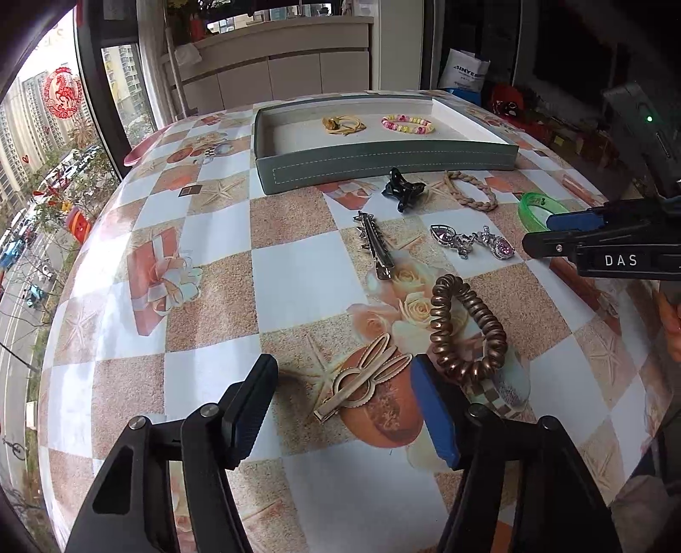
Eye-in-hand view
Question: Pixel 210,162 is how far from the camera?
Answer: 0.270 m

Question: Distance to pixel 443,125 exceeds distance to pixel 156,225 by how much?
Answer: 0.135 m

Question: Is pixel 159,320 less than 0.3 m away from where the picture was taken?
Answer: yes

Question: Does pixel 437,261 sit beyond the 0.08 m mark from the camera?
Answer: yes

Question: How much distance lies between pixel 437,261 and pixel 156,225, point to point?
Answer: 0.242 m

Question: How far away from the viewer does pixel 373,153 sit?
Answer: 0.207 m

Question: Range to pixel 344,157?
Answer: 0.204 m

Question: So how far is pixel 373,153 from pixel 159,320?
Answer: 0.213 m

